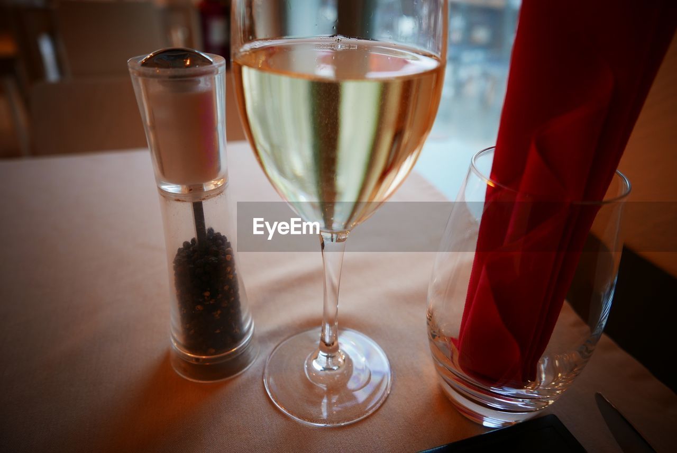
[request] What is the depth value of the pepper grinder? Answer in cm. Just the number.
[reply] 28.5
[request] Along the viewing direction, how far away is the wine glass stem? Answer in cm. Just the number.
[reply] 30.0
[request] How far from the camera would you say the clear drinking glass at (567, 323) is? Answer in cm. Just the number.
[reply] 26.7
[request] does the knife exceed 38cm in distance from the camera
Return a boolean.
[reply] false
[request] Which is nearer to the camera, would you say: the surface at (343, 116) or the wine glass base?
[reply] surface at (343, 116)
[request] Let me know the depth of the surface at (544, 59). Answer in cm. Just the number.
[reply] 22.2
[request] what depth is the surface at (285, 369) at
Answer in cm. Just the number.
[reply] 30.9
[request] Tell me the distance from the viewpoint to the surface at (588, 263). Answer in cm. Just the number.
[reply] 24.2
